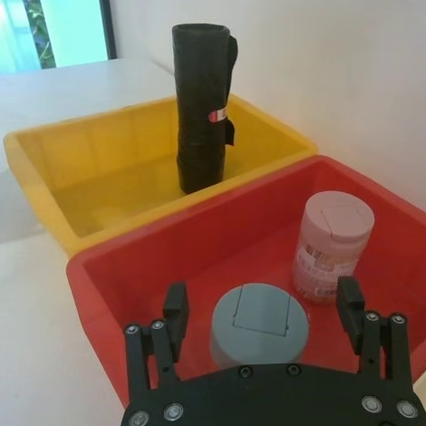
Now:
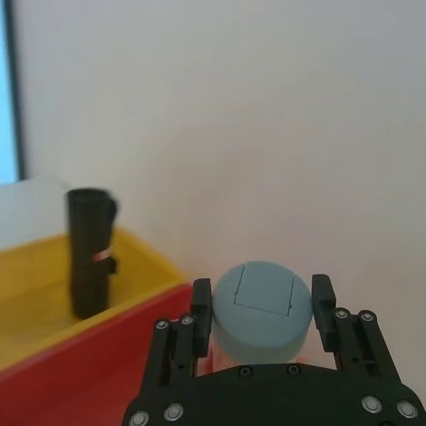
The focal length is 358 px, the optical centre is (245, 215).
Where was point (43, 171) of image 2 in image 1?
[135, 50]
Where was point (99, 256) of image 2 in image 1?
[215, 117]
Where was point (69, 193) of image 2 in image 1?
[177, 29]
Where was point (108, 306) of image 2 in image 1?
[221, 179]
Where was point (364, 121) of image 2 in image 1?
out of view
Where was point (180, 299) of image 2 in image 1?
[314, 174]
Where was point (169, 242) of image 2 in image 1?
[286, 115]
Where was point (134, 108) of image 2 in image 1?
out of view
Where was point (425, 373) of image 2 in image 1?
out of view
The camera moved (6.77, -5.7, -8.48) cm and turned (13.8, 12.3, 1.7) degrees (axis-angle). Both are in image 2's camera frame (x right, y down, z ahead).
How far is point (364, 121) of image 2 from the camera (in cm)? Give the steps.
Same point in image 1: out of view, so can't triangulate
Depth ≈ 29.4 cm
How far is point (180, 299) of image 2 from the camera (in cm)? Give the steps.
Same point in image 1: (314, 174)
Lens distortion: small
Without the rotation = (314, 174) rotated by (-13.8, -12.3, -1.7) degrees = (236, 260)
Disparity in x = 236 − 180 = 56 px
Pixels from centre = 236 − 245 = -9 px
Depth = (focal length × move right − pixels from centre × move ahead) / disparity = (358 × 6.77 − (-9) × (-8.48)) / 56 = (2423.66 − 76.32) / 56 = 2347.34 / 56 = 41.9 cm
